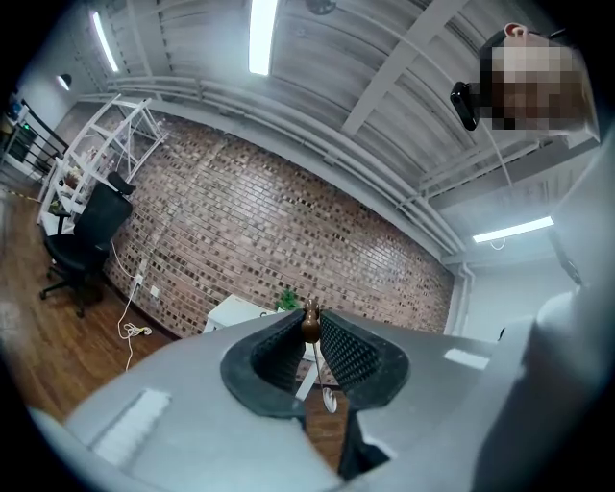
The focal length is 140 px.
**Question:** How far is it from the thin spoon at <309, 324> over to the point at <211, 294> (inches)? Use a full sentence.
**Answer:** Measured point to point, the thin spoon at <309, 324> and the point at <211, 294> are 58.0 inches apart.

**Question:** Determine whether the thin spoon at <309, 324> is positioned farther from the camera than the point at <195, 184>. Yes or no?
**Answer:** no

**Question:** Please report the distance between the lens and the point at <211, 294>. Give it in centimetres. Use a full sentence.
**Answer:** The estimated depth of the point at <211, 294> from the camera is 117.5 centimetres.

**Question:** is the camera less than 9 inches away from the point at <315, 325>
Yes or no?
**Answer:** yes

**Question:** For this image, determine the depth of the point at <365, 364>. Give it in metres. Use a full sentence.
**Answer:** The distance between the lens and the point at <365, 364> is 0.055 metres.

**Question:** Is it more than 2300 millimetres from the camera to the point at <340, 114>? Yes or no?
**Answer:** no

